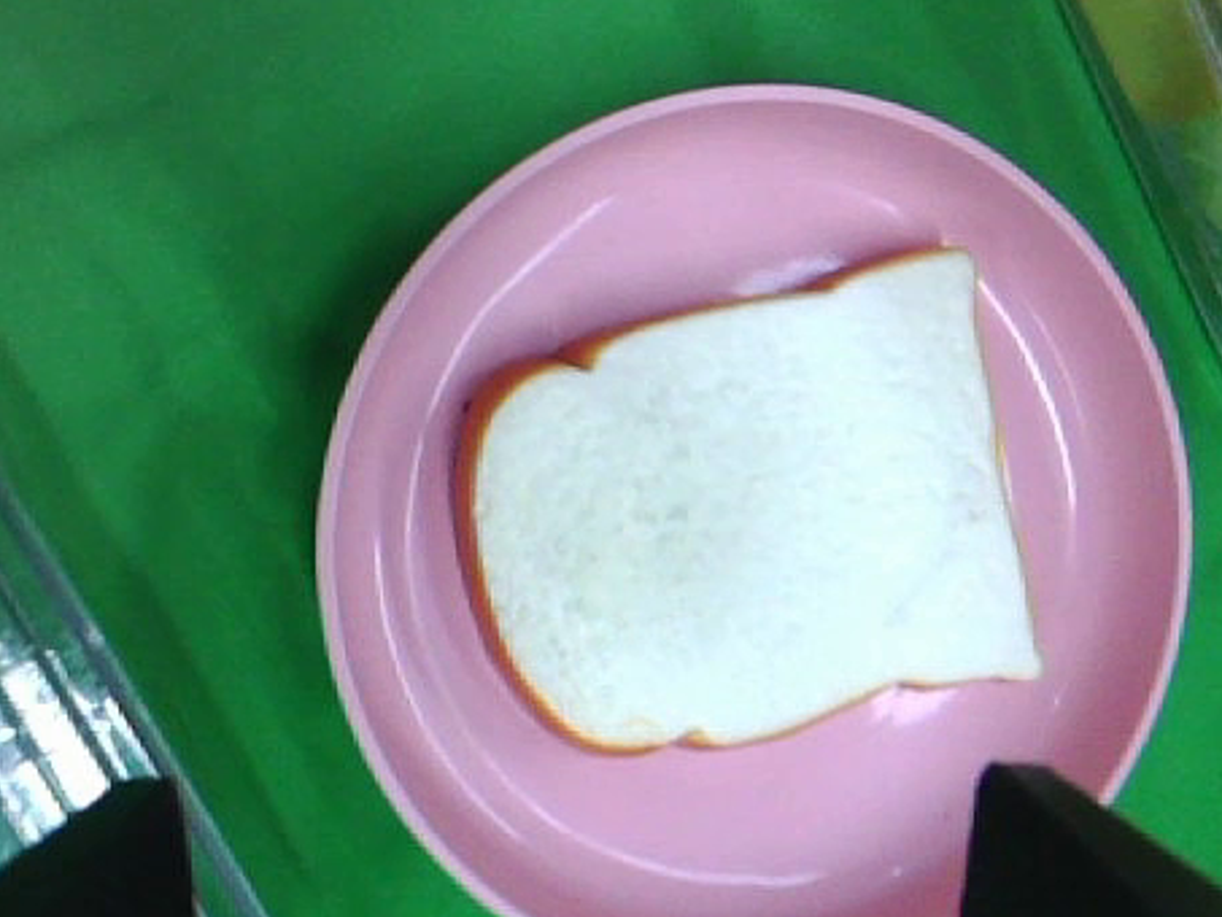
Q: Let's figure out how wide the bread is.
A: 0.129 metres
Q: How far back from the lens is the bread?
A: 0.299 metres
